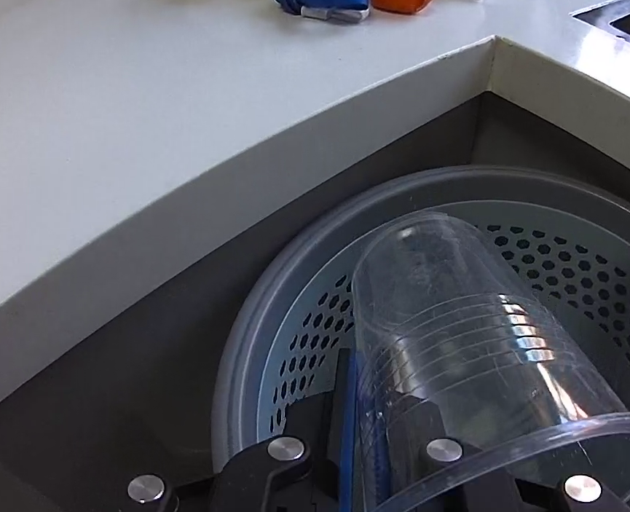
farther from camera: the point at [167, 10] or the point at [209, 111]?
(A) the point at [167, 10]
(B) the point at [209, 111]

A

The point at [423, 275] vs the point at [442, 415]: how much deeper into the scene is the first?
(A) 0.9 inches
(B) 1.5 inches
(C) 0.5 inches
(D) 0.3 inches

B

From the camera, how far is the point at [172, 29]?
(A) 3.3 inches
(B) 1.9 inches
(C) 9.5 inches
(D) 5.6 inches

C

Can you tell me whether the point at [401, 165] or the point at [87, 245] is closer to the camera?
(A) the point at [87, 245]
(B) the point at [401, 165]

A

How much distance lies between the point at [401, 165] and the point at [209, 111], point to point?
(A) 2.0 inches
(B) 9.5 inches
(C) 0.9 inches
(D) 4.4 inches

D

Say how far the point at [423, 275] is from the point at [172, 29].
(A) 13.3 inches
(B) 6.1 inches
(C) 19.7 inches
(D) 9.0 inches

D

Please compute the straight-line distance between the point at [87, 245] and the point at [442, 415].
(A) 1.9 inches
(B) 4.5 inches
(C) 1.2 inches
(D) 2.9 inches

B

